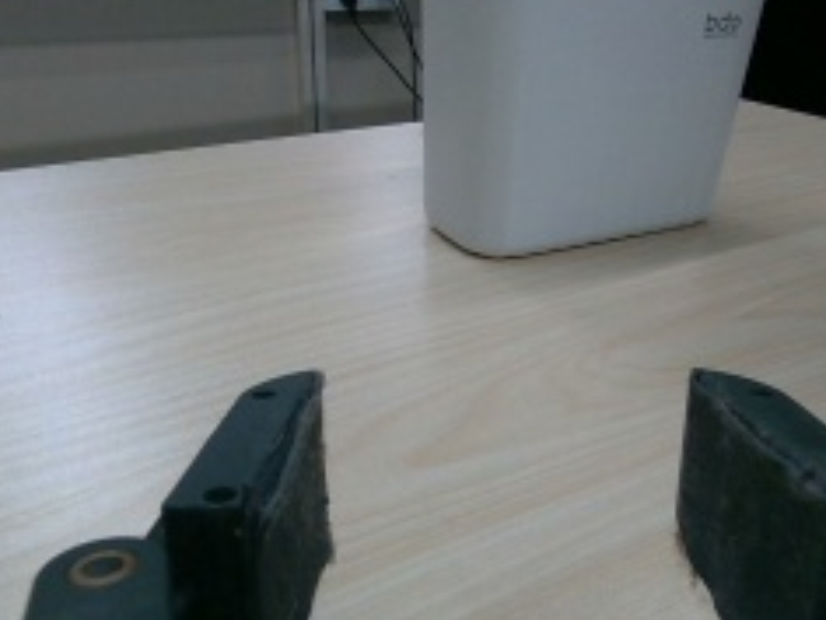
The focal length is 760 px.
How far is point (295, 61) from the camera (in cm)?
163.6
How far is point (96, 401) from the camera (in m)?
0.232
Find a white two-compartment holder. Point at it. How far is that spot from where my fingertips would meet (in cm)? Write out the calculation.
Where the fingertips would meet: pixel (509, 421), depth ≈ 11.4 cm
White two-compartment holder: pixel (586, 57), depth ≈ 29.8 cm
Ahead = object depth − fingertip depth = 29.8 − 11.4 = 18.4 cm
Right of the fingertips ≈ 4.6 cm
Down from the fingertips ≈ -13.1 cm
Distance = √(ahead² + right² + down²) = √(18.4² + 4.6² + (-13.1)²) = 23.1 cm
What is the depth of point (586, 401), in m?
0.242
